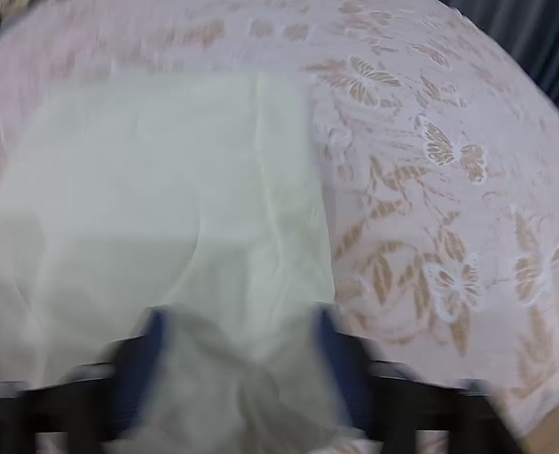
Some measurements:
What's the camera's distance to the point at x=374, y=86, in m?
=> approximately 0.381 meters
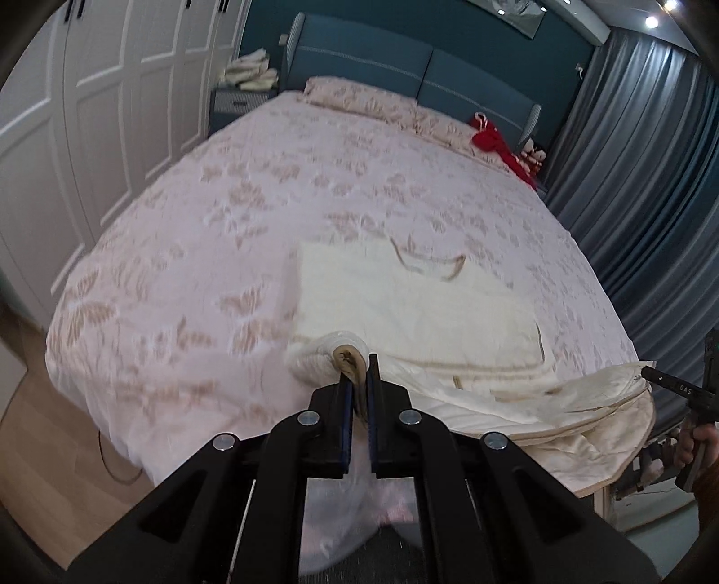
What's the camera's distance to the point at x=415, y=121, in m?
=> approximately 1.371 meters
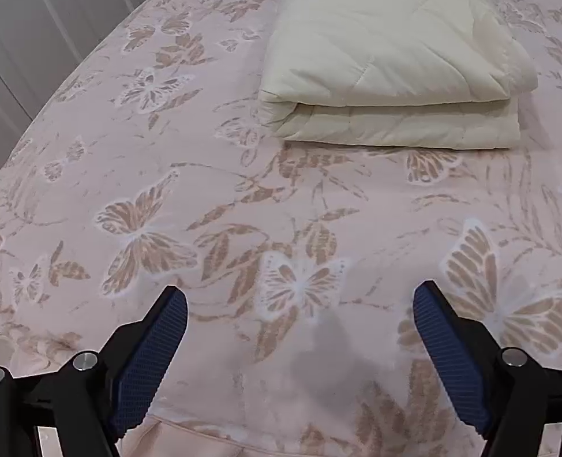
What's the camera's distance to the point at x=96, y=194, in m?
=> approximately 0.352 meters
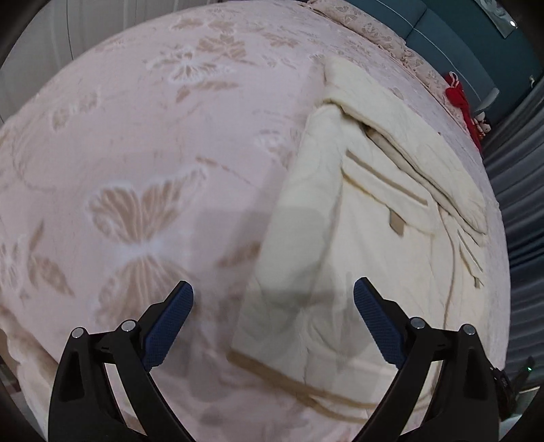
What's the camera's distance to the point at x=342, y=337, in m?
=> approximately 0.123 meters
